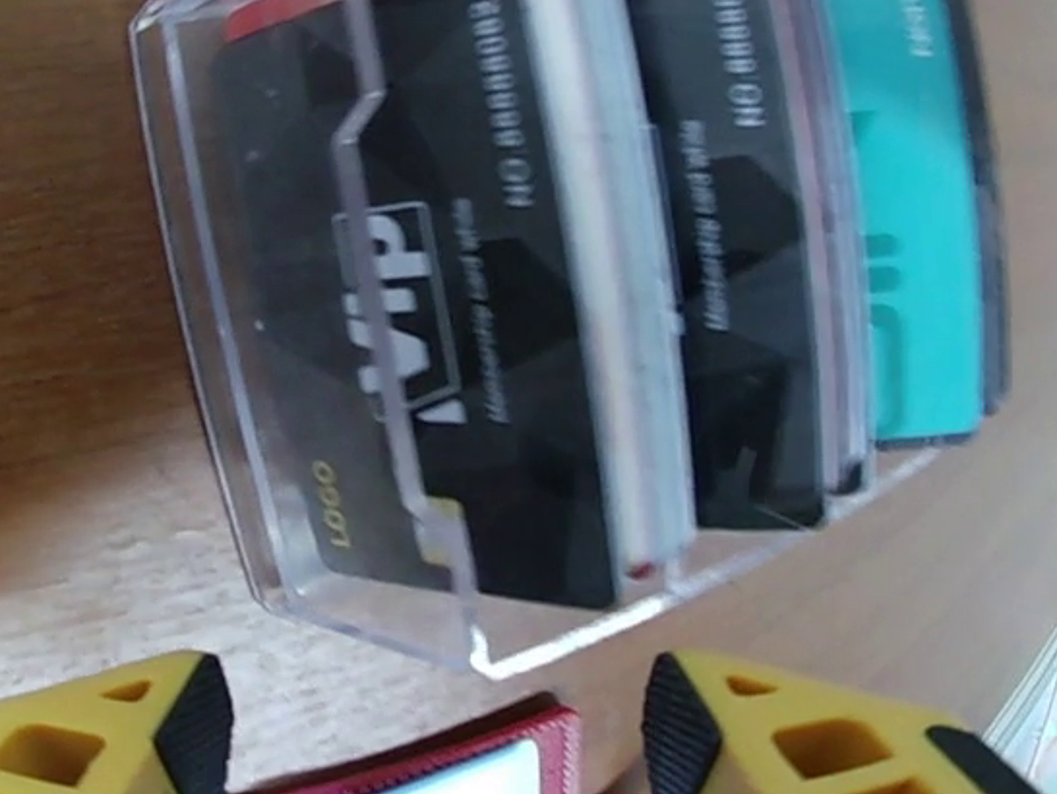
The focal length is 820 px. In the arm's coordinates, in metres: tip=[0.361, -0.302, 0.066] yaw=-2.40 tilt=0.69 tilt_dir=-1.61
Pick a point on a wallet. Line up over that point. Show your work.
Wallet: pixel (467, 781)
Going straight down, the gripper lands at: (356, 588)
Offset right in the picture ~ 0.032 m
Offset up in the picture ~ -0.060 m
Picture right, in the arm's axes = (cos(yaw), sin(yaw)) = (cos(-2.40), sin(-2.40)) = (-0.737, -0.675)
Picture up, in the arm's axes = (-sin(yaw), cos(yaw)) = (0.675, -0.737)
Move = offset right * picture right + offset up * picture up = 0.032 * (-0.737, -0.675) + (-0.060) * (0.675, -0.737) = (-0.064, 0.023) m
New position = tip + move = (0.361, -0.302) + (-0.064, 0.023) = (0.297, -0.279) m
Distance to move = sqrt((-0.064)**2 + 0.023**2) = 0.068 m
Lined up before the move (within 0.02 m)? 0.068 >= 0.02, so no
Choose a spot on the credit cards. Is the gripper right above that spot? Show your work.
Credit cards: pixel (523, 287)
Going straight down, the gripper lands at: (356, 588)
Offset right in the picture ~ 0.006 m
Offset up in the picture ~ 0.047 m
Picture right, in the arm's axes = (cos(yaw), sin(yaw)) = (cos(-2.40), sin(-2.40)) = (-0.737, -0.675)
Picture up, in the arm's axes = (-sin(yaw), cos(yaw)) = (0.675, -0.737)
Move = offset right * picture right + offset up * picture up = 0.006 * (-0.737, -0.675) + 0.047 * (0.675, -0.737) = (0.027, -0.039) m
New position = tip + move = (0.361, -0.302) + (0.027, -0.039) = (0.388, -0.341) m
Distance to move = sqrt(0.027**2 + (-0.039)**2) = 0.047 m
Lined up (within 0.02 m)? 0.047 >= 0.02, so no
